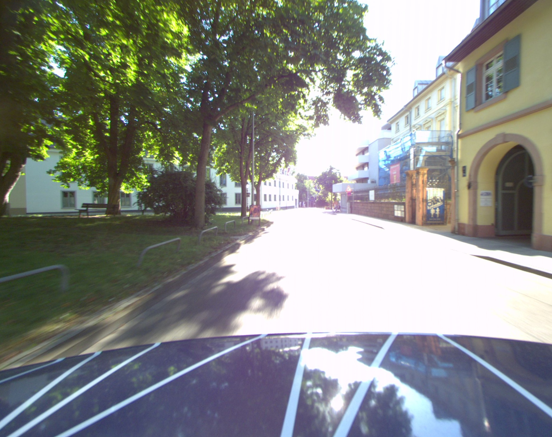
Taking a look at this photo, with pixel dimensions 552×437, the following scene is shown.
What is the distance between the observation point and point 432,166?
22.3 metres

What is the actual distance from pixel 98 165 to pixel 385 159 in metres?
25.4

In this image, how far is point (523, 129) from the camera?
7.04 meters

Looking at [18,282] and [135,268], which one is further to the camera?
[135,268]

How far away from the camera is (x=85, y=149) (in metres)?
20.6

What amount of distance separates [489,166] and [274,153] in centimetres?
2083

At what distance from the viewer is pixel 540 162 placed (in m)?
6.56

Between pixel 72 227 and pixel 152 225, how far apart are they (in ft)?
9.30

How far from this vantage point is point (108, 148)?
20947mm

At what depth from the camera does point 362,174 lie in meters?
44.2

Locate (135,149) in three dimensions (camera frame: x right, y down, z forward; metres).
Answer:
(-11.01, -5.66, 21.90)

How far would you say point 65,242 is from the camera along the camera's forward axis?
27.5 ft

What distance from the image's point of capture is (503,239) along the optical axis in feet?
31.0

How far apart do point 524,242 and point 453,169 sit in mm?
4032

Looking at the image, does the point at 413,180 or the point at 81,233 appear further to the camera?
the point at 413,180

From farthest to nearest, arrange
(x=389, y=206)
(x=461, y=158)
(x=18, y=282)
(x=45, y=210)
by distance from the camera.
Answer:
1. (x=45, y=210)
2. (x=389, y=206)
3. (x=461, y=158)
4. (x=18, y=282)

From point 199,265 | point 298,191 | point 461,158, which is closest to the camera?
point 199,265

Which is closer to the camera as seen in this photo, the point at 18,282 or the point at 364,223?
the point at 18,282

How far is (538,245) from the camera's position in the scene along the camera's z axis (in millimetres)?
6715

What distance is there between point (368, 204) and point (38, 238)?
23.2 m

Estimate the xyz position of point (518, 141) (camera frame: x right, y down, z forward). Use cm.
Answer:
(810, -256, 726)

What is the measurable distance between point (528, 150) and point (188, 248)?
11.4m

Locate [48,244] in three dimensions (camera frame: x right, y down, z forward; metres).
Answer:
(-6.12, 0.68, 7.95)
